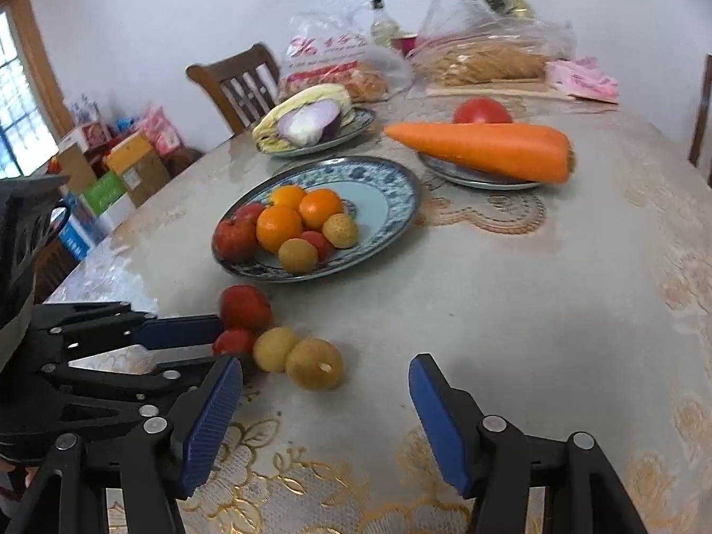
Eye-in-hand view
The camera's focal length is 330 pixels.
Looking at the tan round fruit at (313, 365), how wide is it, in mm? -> 28 mm
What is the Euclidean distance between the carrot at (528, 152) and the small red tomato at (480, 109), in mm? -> 96 mm
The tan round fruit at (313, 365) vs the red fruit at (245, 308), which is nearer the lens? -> The tan round fruit
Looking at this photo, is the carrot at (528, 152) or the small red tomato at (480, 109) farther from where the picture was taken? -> The small red tomato
